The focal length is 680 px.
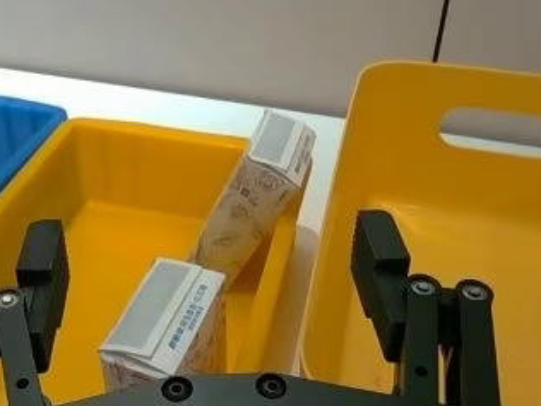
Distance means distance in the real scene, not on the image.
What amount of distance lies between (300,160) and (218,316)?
0.412ft

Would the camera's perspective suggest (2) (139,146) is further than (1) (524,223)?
No

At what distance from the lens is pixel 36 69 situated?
653mm

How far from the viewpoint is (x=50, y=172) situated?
0.43 m

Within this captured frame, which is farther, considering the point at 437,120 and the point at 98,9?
the point at 98,9

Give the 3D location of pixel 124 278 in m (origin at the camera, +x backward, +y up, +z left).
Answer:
(-0.432, -0.049, 0.096)

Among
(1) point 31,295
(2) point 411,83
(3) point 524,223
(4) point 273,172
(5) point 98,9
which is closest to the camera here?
(1) point 31,295

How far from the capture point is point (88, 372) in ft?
1.23

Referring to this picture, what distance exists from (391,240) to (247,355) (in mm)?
160

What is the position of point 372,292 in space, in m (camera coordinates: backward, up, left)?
(-0.170, -0.021, -0.024)

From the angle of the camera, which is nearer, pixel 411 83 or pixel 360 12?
pixel 411 83

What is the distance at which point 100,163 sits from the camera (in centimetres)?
46.9

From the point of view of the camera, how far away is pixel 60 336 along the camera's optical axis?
39.3 cm

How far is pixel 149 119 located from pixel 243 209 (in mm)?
239

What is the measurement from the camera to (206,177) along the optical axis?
1.498ft

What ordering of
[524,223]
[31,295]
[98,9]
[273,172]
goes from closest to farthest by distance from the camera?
[31,295] < [273,172] < [524,223] < [98,9]

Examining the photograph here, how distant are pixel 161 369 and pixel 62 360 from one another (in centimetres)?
14.9

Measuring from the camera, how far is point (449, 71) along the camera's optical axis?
0.45 m

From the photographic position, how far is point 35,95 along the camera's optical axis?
62.1cm

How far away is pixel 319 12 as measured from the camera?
54.6 centimetres

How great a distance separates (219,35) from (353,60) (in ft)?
0.38

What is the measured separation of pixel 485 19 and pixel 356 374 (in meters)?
0.29

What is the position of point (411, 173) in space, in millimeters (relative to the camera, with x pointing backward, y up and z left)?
(-504, 22, -100)
